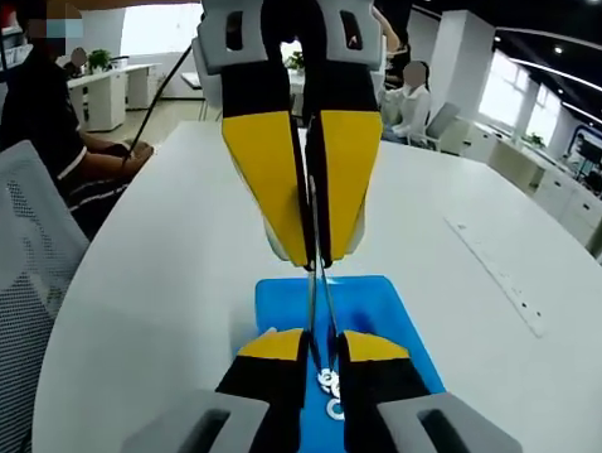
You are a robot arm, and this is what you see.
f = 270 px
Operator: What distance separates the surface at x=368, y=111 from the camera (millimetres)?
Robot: 79 millimetres.
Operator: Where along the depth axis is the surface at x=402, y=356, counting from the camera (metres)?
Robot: 0.081 metres.
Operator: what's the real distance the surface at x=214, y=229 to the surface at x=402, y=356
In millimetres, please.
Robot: 299 millimetres.
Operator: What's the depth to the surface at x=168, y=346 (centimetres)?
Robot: 19.7 centimetres.
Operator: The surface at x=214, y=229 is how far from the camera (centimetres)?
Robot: 33.8 centimetres.
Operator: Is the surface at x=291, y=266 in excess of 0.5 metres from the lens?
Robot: No.
